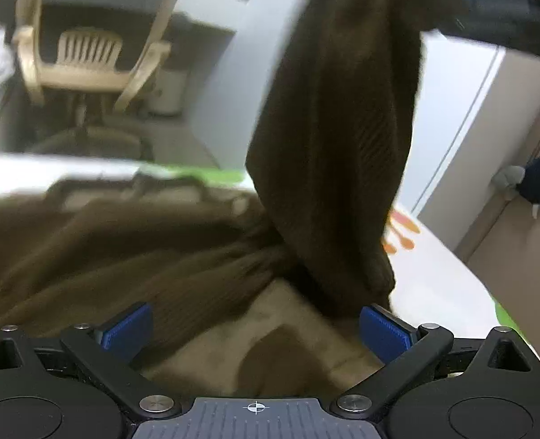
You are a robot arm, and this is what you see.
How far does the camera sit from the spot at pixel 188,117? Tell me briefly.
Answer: Roughly 176.7 cm from the viewpoint.
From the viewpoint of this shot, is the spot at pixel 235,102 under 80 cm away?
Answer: No.
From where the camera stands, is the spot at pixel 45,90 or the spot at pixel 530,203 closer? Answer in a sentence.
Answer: The spot at pixel 45,90 sits closer.
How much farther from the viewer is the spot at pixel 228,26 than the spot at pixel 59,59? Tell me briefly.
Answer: 56.2 cm farther.
